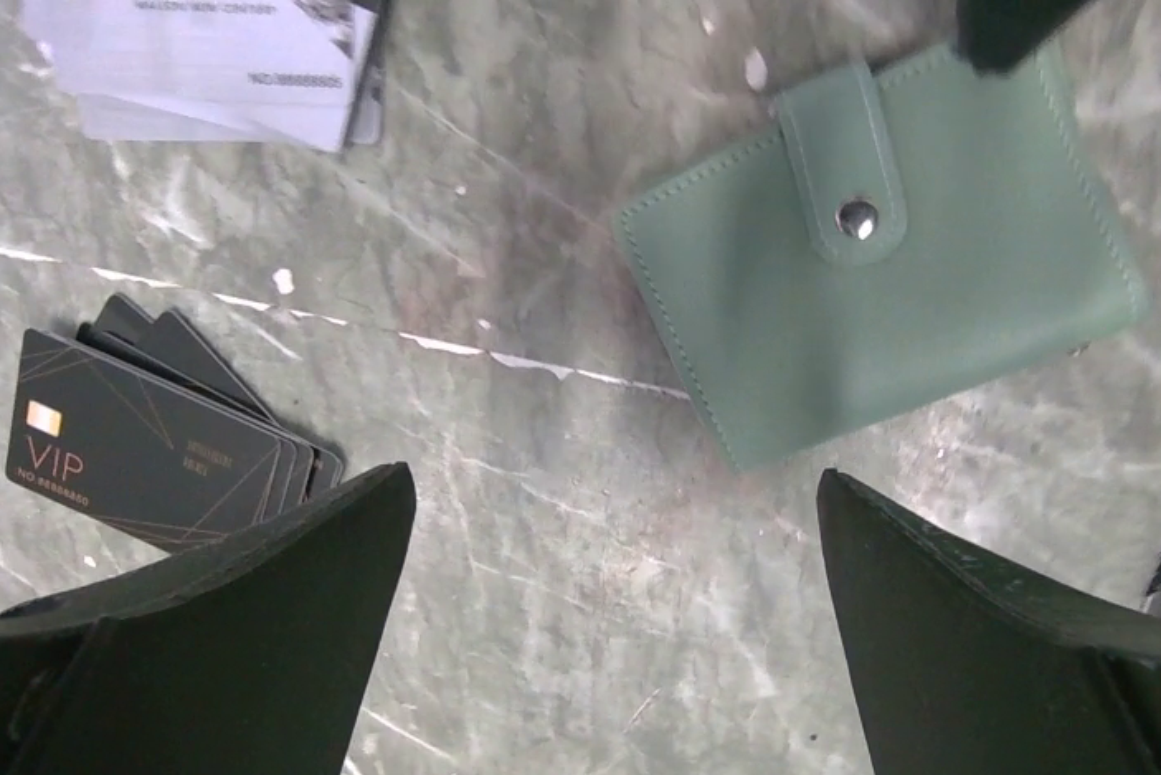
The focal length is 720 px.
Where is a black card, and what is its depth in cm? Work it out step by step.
Position in the image: (131, 450)
Edges: (15, 399), (265, 508)
Apparent span = √((265 − 15)² + (508 − 399)²) = 273 px
Actual span ≈ 8.7 cm
Distance = focal length × actual span ÷ apparent span = 720 × 8.7 ÷ 273 = 22.9 cm
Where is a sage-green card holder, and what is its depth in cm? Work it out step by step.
Position in the image: (879, 256)
Edges: (654, 321), (1086, 160)
Apparent span = √((1086 − 654)² + (321 − 160)²) = 461 px
Actual span ≈ 10.8 cm
Distance = focal length × actual span ÷ apparent span = 720 × 10.8 ÷ 461 = 16.9 cm
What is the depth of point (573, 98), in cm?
18.2
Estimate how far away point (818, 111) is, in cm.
16.1
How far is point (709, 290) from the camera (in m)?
0.179
